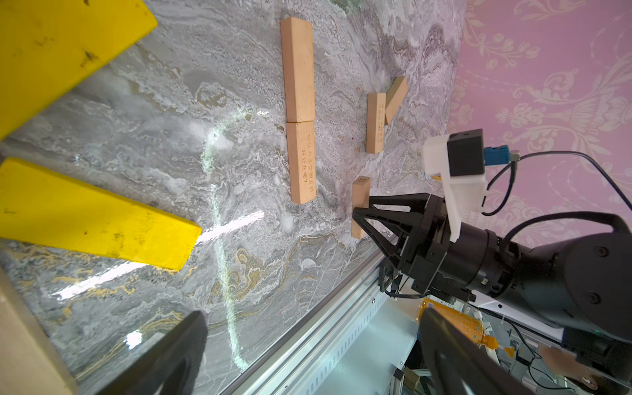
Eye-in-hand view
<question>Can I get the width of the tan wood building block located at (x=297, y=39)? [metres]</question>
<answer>Roughly 0.027 metres.</answer>
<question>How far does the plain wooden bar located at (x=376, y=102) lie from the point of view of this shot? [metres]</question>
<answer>About 0.292 metres.</answer>
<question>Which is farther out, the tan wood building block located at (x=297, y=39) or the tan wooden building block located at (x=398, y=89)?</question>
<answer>The tan wooden building block is the farther one.</answer>
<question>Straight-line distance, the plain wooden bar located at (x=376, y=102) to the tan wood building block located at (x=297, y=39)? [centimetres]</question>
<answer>Roughly 14.7 centimetres in a straight line.</answer>
